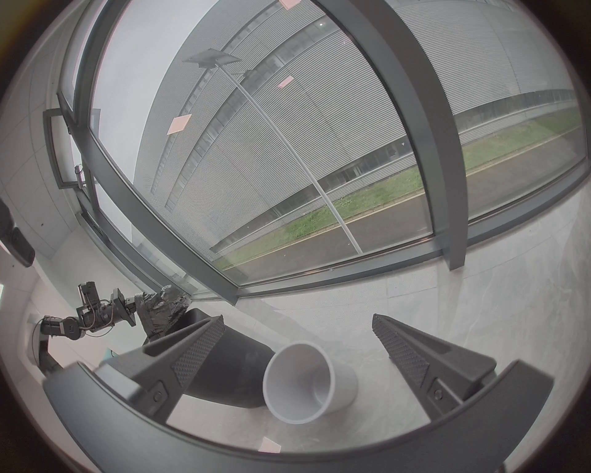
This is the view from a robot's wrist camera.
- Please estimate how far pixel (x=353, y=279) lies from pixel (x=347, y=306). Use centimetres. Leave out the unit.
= 13.8
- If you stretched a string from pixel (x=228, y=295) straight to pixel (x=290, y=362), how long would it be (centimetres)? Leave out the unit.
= 94.8
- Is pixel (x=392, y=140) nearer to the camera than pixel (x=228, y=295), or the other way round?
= pixel (x=392, y=140)
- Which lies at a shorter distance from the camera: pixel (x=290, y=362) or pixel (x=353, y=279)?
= pixel (x=290, y=362)
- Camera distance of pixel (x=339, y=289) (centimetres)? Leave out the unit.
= 74.9
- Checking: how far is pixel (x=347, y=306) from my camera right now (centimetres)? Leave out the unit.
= 65.6
